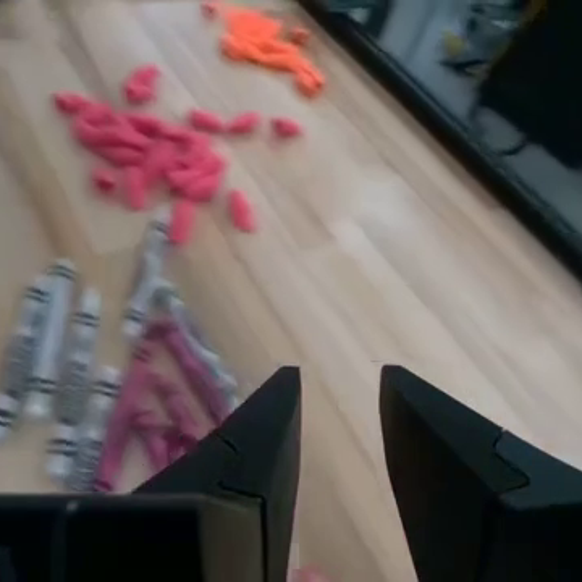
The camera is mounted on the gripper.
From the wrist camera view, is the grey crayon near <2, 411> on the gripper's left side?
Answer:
Yes.
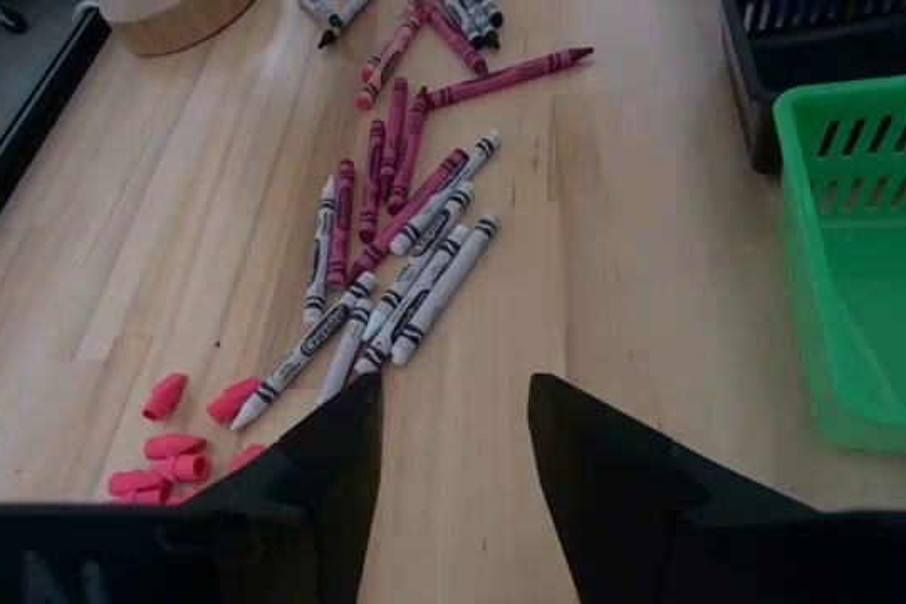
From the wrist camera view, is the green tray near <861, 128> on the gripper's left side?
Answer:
No.
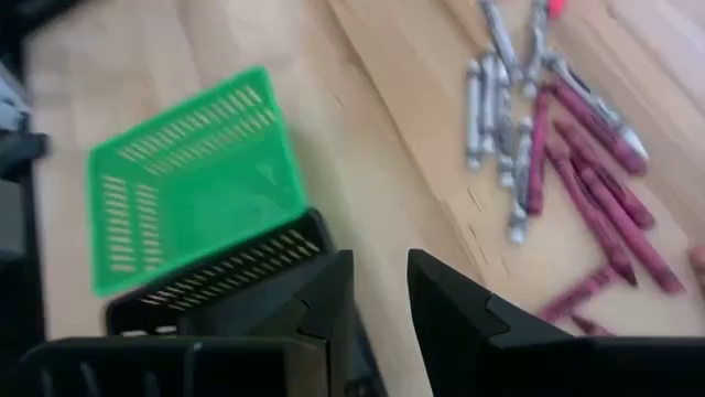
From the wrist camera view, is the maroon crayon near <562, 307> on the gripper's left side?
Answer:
No.
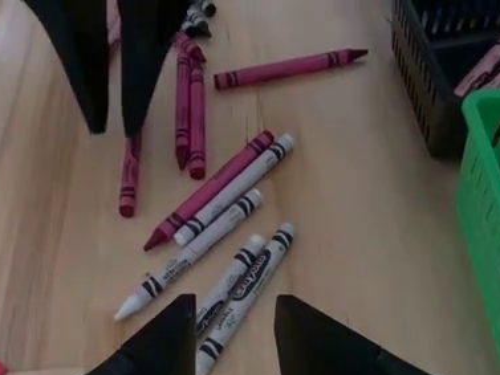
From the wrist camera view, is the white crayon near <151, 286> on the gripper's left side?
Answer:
Yes.
